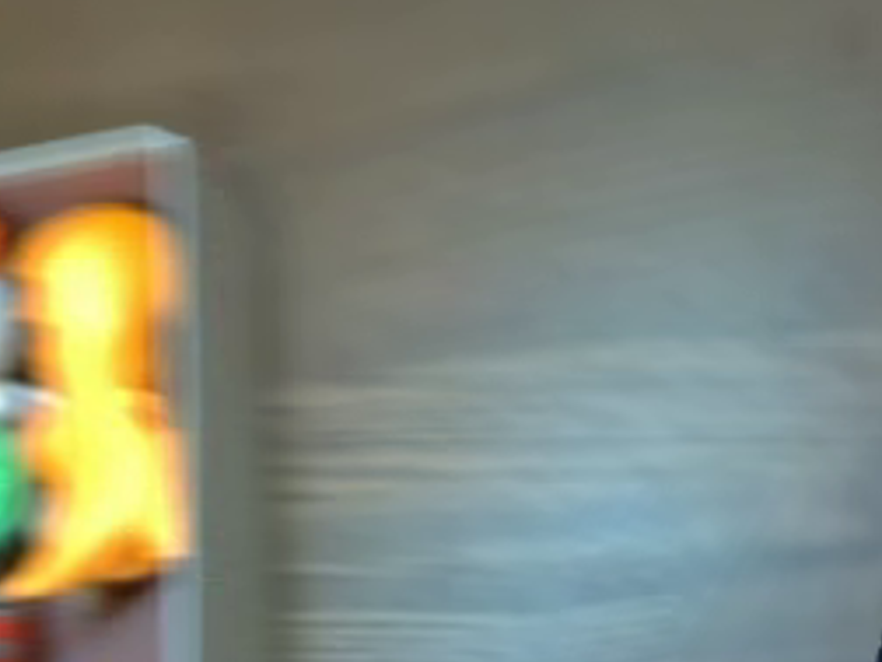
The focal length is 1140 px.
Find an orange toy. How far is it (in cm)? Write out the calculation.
Location: (99, 257)
Edge pixels: (91, 208), (91, 583)
Apparent span = 583 - 208 = 375 px
Real span ~ 13.8 cm
Depth = focal length * real span / apparent span = 1140 * 13.8 / 375 = 42.0 cm
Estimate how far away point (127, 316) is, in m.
0.420
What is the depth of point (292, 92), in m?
0.509
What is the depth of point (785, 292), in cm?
41.6
